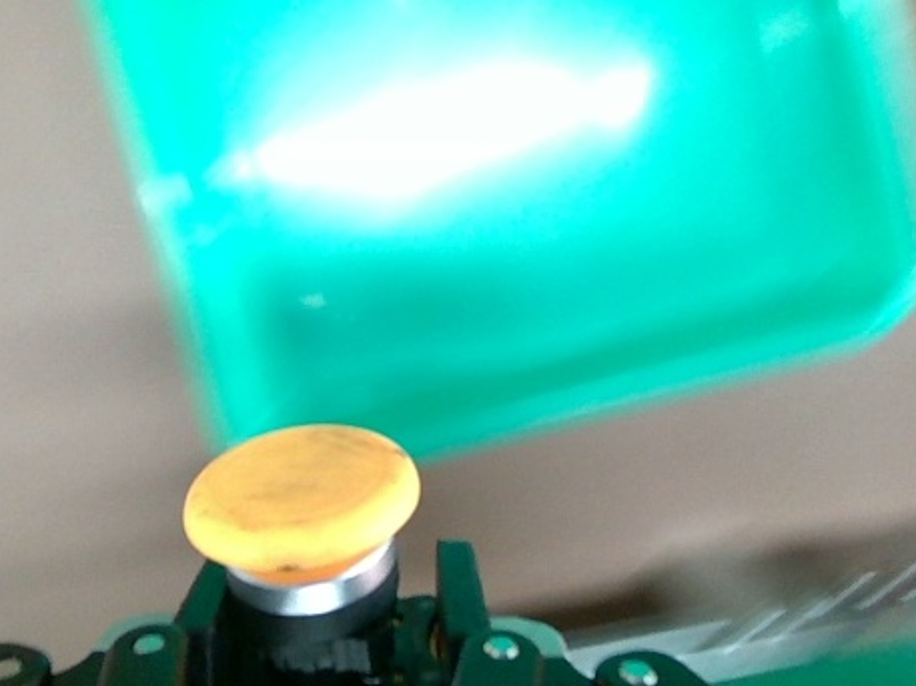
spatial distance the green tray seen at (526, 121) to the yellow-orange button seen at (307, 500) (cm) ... 19
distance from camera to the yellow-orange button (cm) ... 13
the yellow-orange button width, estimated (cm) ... 4
